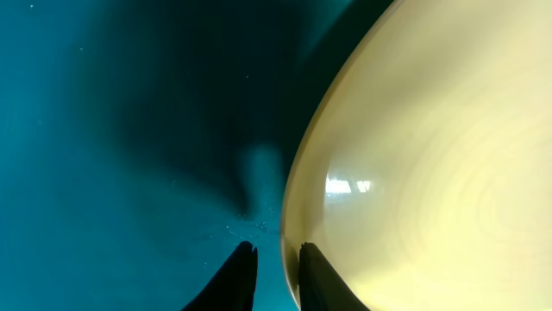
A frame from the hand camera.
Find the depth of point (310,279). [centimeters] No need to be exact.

7 cm

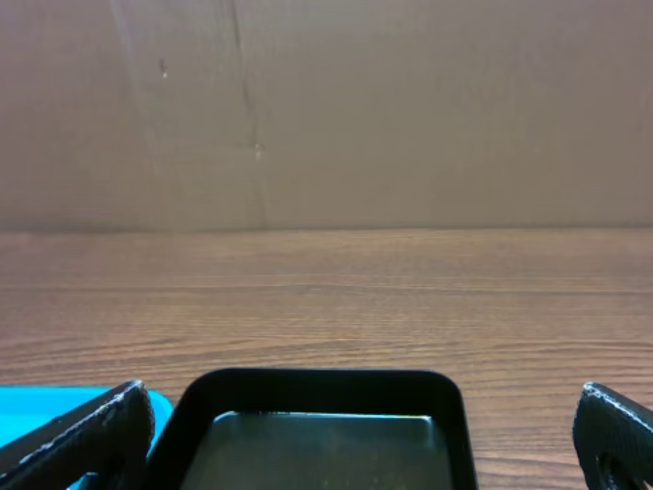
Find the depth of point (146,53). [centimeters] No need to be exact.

58 cm

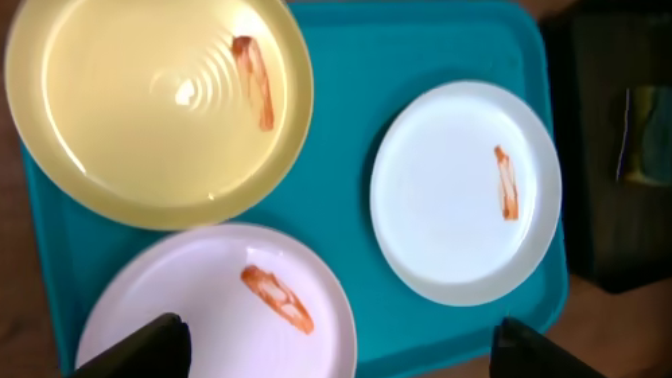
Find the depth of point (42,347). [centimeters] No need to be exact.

29 cm

